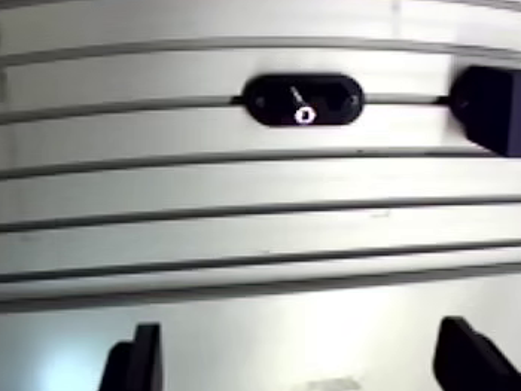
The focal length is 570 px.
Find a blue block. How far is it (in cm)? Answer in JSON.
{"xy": [511, 94], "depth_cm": 41.7}
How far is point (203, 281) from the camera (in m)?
0.54
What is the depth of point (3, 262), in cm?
51.4
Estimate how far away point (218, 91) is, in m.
0.47
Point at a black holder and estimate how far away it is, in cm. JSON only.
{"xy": [340, 97], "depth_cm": 46.1}
